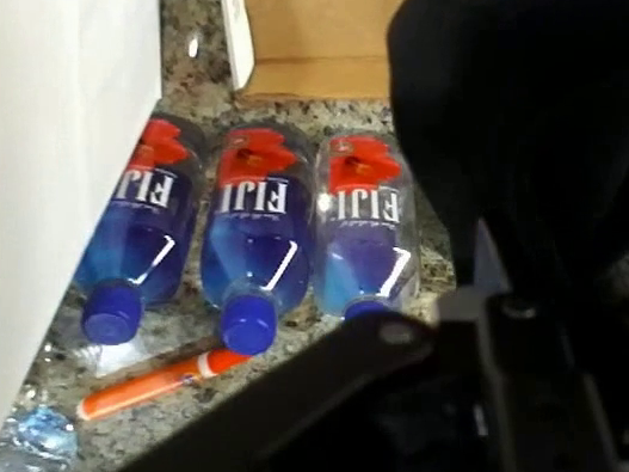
If I drew a straight line from point (x=623, y=262) to the held sock at pixel (x=550, y=38), how long would it be?
1.5in

Say which is nearer to the lens: the held sock at pixel (x=550, y=38) or point (x=374, y=281).
the held sock at pixel (x=550, y=38)

Please report the distance between the lens and point (x=80, y=184).
17.4in

Who's farther from the camera here, point (x=198, y=222) or point (x=623, y=262)?
point (x=198, y=222)

How far is point (x=161, y=53) from me, looking through this camera?
22.6in

Depth reading at point (x=261, y=422)?
4.1in

What distance separates point (x=481, y=324) from the camera?
4.9in

